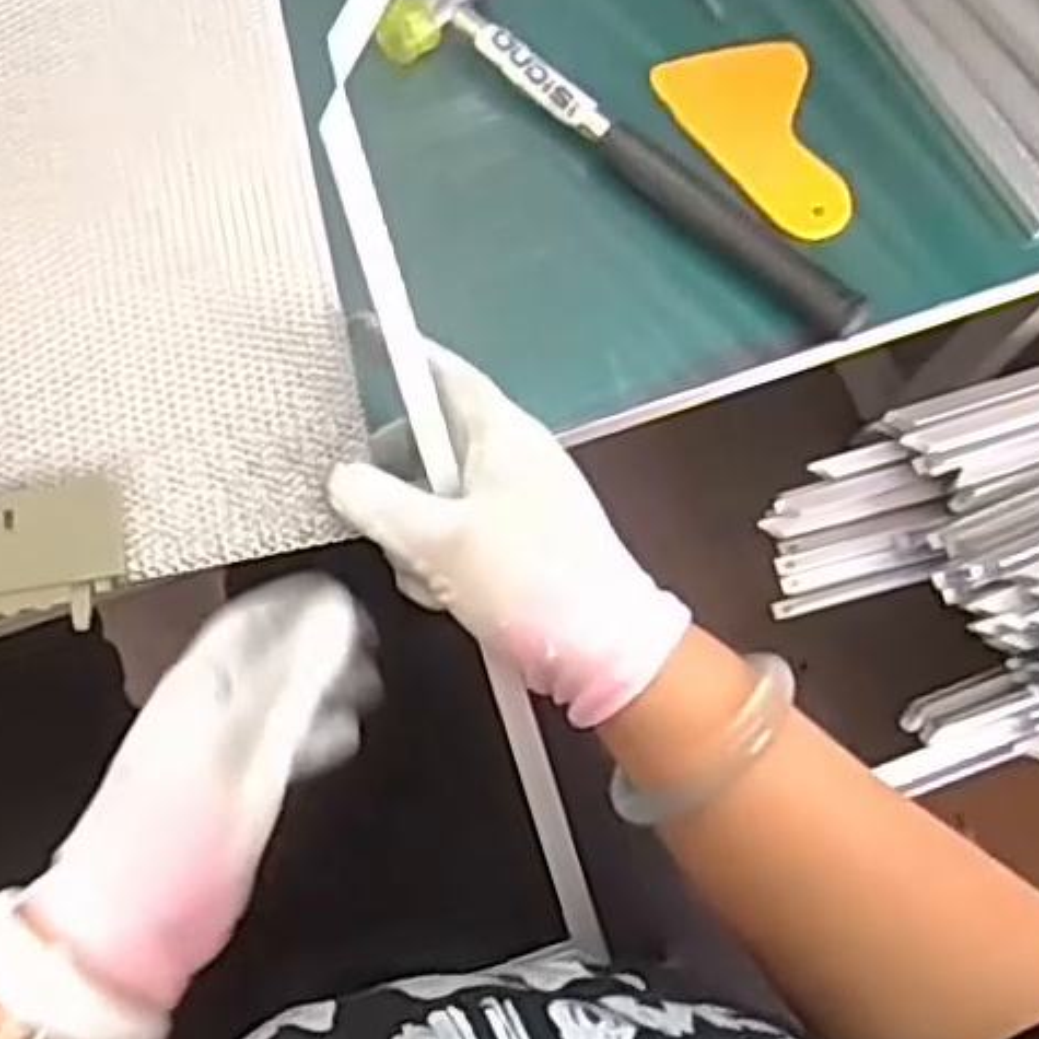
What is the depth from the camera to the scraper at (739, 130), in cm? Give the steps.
Edge pixels: (735, 44), (800, 242)
True size parallel to the image plane ≈ 9.2 cm
Size in the image = √((800 - 735)² + (242 - 44)²) = 208 px
Focal length ≈ 1280 px
Depth = focal length · true size / size in the image = 1280 · 9.2 / 208 = 56.6 cm
